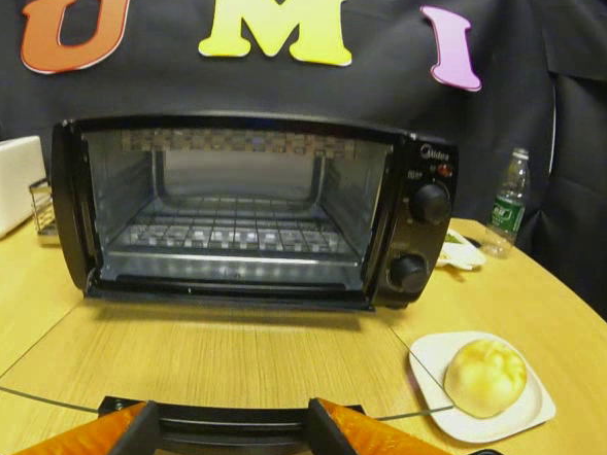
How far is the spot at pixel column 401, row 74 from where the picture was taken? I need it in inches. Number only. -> 26.0
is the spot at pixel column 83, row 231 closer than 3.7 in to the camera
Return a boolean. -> false
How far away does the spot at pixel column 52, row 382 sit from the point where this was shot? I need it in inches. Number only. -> 5.9
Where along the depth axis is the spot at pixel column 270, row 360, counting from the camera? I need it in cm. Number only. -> 21.6
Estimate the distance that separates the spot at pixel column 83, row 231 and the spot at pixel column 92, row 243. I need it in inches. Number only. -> 0.6
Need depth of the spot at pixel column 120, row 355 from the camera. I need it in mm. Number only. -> 194
